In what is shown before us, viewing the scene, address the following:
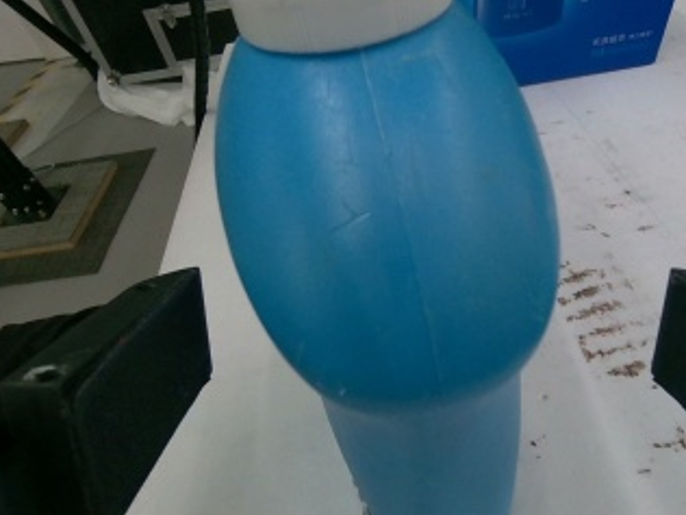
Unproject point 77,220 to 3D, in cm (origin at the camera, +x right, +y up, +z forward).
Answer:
(-79.0, 11.0, 148.3)

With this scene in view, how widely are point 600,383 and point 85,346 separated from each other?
0.200 metres

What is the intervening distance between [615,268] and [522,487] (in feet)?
0.416

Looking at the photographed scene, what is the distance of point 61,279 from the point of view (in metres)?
1.357

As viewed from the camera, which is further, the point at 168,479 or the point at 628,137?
the point at 628,137

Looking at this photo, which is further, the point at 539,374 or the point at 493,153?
the point at 539,374

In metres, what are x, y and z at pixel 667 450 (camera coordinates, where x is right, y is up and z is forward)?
(0.127, -0.076, 0.172)

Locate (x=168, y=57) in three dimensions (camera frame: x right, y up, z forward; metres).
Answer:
(-0.666, 0.768, 1.875)

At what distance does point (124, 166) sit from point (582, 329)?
1757 mm

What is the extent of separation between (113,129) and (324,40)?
211.3 centimetres

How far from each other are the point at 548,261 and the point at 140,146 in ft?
6.314

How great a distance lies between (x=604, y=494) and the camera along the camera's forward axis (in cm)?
16.7

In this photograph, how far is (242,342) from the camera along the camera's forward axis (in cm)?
25.3

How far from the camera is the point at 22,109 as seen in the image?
7.219 feet

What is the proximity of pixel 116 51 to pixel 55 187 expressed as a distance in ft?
2.016

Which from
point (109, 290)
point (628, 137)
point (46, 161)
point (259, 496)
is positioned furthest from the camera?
point (46, 161)

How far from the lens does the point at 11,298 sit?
1.342 m

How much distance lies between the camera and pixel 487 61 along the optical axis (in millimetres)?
64

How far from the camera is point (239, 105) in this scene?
2.66 inches

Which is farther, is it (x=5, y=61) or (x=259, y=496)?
(x=5, y=61)

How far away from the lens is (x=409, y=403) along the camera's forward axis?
59 mm

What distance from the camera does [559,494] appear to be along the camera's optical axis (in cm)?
17.1

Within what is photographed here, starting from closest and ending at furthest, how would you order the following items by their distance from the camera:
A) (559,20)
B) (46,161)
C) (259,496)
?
1. (259,496)
2. (559,20)
3. (46,161)
